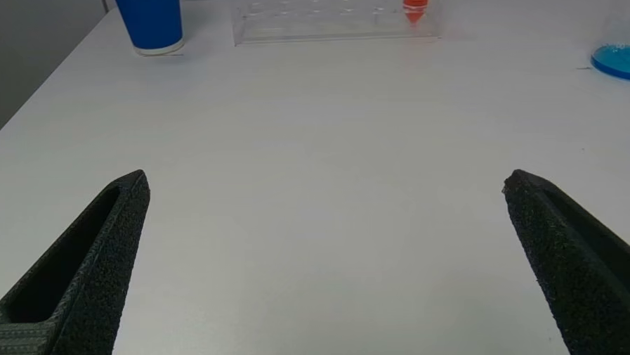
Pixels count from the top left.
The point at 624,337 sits 0.077 m from the camera.
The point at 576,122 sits 0.391 m from the camera.
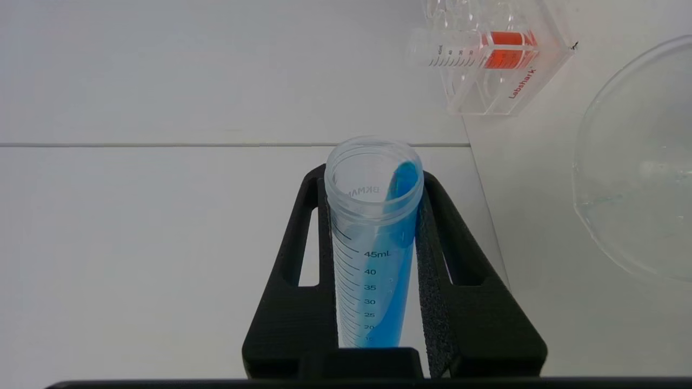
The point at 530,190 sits 0.352 m from the camera.
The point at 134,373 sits 0.304 m from the camera.
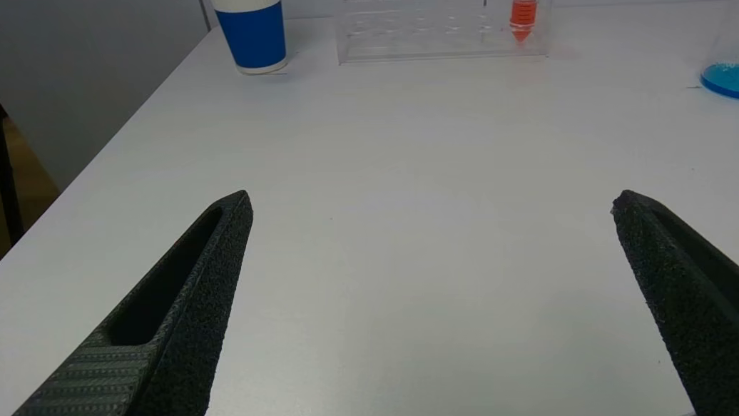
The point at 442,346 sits 0.242 m from the camera.
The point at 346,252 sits 0.304 m from the camera.
